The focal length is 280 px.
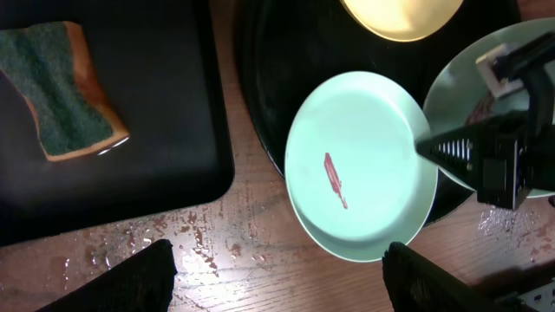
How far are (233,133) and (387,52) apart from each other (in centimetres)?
19.1

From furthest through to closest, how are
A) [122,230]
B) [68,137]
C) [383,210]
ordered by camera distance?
[383,210]
[122,230]
[68,137]

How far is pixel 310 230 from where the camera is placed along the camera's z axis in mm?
268

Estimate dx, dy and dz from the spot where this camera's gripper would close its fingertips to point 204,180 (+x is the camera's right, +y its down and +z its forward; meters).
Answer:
(-0.069, -0.012, 0.164)

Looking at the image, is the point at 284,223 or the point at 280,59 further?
the point at 284,223

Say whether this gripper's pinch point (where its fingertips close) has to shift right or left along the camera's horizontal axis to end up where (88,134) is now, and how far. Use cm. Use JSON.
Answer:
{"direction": "left", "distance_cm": 13.9}

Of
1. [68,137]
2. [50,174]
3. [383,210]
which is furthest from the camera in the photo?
[383,210]

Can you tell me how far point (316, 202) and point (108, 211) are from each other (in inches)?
7.46

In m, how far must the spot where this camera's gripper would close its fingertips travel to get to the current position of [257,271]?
0.212

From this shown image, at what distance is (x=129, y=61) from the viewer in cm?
23.1

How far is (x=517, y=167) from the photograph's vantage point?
8.46 inches

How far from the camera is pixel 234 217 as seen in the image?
0.275 metres

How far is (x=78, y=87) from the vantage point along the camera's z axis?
0.658ft

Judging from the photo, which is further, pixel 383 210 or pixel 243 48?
pixel 383 210

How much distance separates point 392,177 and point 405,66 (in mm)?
127

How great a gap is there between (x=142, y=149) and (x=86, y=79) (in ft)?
0.219

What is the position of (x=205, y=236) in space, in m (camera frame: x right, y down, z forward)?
(-0.071, 0.076, 0.268)

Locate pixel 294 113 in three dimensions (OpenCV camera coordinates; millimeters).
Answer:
(14, -43, 280)

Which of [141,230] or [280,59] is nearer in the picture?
[141,230]

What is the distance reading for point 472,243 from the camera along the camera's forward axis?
0.384 m

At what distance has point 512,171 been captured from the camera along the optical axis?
21.4cm

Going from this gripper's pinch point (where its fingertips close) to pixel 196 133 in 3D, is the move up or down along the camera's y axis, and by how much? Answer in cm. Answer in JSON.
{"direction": "up", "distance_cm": 5.4}

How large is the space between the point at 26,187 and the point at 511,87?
38.9 cm

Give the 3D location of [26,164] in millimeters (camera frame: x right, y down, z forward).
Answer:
(-196, 6, 216)

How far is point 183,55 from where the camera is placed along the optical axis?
0.800 feet

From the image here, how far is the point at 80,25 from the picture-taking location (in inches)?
8.17

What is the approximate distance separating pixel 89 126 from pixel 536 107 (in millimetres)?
334
